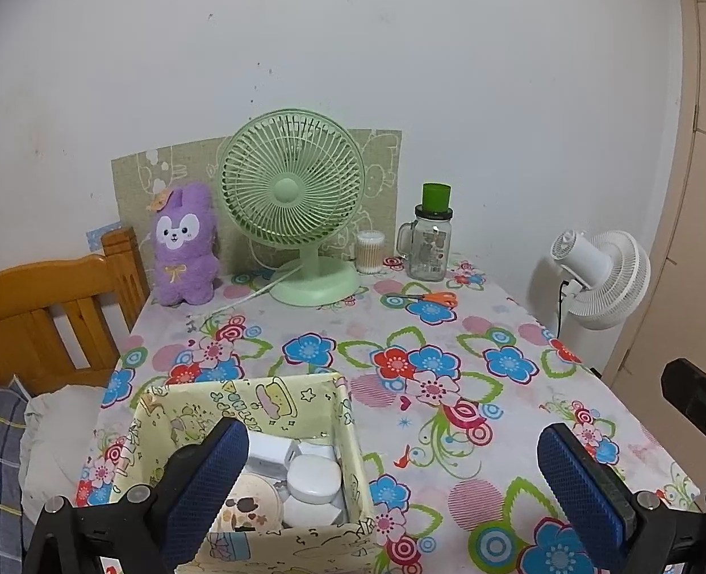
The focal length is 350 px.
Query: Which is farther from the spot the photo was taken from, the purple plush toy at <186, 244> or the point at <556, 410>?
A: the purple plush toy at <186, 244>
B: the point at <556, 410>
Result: A
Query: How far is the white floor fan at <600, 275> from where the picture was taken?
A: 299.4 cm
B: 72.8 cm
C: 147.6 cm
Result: B
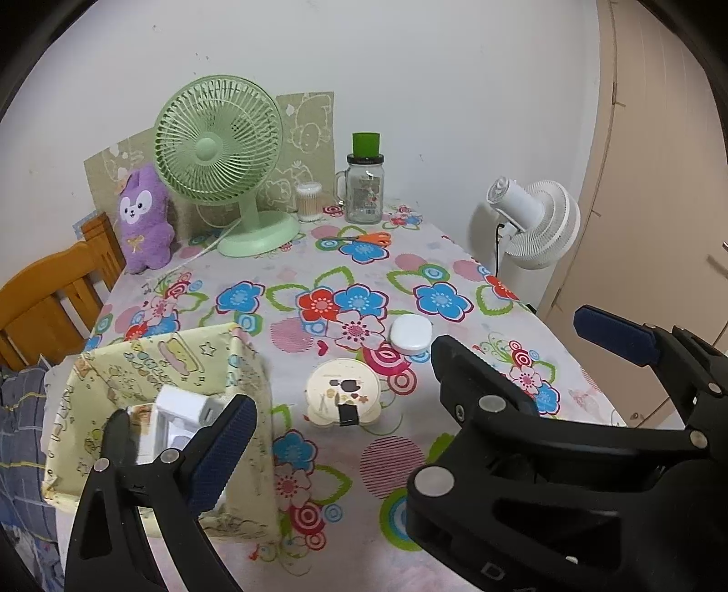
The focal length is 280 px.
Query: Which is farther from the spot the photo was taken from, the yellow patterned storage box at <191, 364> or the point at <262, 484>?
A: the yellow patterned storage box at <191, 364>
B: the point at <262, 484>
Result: A
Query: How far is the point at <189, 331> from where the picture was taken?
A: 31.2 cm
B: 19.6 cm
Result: B
